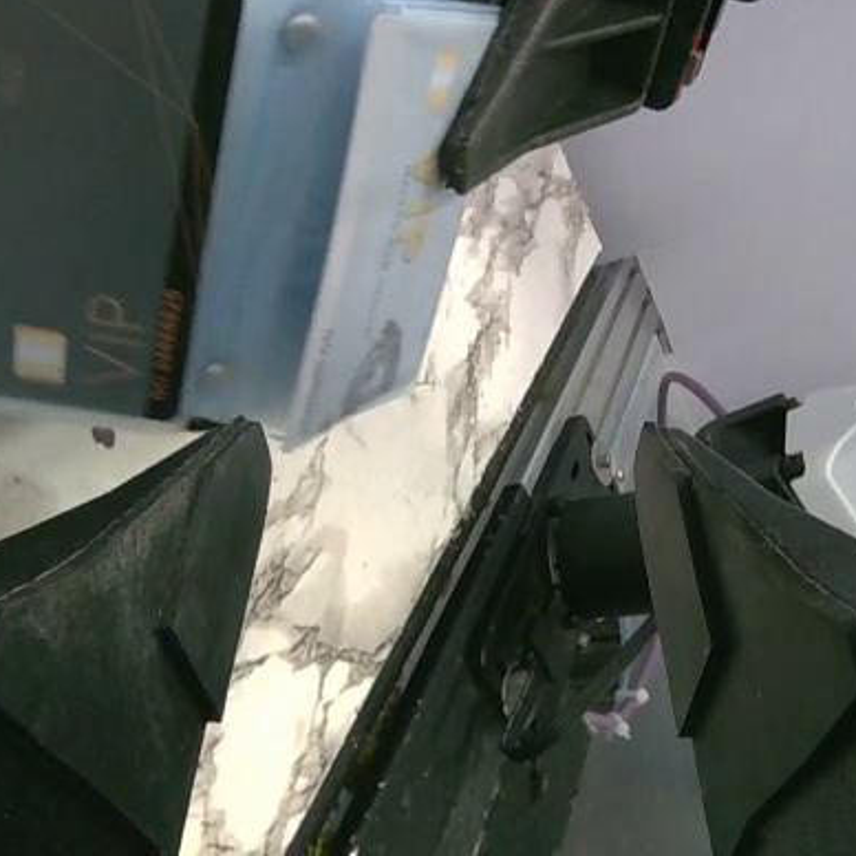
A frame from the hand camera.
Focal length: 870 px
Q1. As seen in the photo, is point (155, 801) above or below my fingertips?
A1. Below

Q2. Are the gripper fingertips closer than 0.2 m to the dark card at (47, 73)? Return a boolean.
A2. True

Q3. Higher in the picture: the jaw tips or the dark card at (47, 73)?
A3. The dark card at (47, 73)

